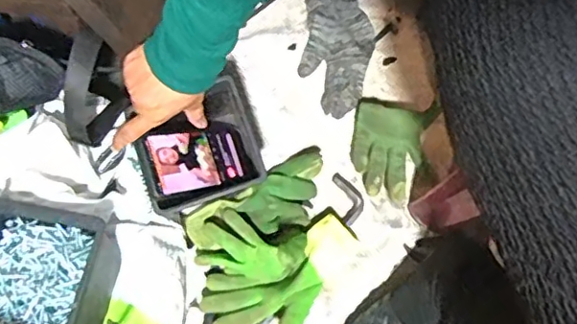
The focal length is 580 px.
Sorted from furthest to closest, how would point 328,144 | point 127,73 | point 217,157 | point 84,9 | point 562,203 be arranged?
point 328,144
point 217,157
point 127,73
point 84,9
point 562,203

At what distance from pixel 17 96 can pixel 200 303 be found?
31.9 centimetres

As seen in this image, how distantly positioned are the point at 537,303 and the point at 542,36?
0.151 m

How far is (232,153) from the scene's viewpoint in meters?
0.713

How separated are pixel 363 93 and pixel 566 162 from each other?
1.648 ft

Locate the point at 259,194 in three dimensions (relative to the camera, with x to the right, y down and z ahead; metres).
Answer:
(-0.036, 0.039, 0.711)

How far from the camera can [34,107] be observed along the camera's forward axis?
2.020ft

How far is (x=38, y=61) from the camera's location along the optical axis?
1.895 feet

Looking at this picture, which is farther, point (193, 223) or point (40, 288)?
point (193, 223)

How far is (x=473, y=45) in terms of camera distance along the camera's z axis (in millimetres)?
365

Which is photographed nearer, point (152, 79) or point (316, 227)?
point (152, 79)

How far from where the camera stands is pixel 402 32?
0.810 meters

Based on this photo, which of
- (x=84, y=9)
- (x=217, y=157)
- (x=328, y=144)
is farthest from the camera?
(x=328, y=144)

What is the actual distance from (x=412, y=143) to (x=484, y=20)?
0.385m

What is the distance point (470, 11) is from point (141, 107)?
1.122ft

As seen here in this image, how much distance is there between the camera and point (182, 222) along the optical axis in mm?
705

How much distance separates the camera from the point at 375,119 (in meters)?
0.742

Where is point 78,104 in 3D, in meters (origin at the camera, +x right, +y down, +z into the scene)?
(-0.219, -0.060, 0.594)

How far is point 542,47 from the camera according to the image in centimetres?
32.8

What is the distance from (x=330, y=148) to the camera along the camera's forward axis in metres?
0.769

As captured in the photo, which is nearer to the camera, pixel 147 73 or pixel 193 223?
pixel 147 73

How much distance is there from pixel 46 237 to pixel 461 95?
430 mm

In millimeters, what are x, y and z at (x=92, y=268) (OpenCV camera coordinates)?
(-189, 103, 557)
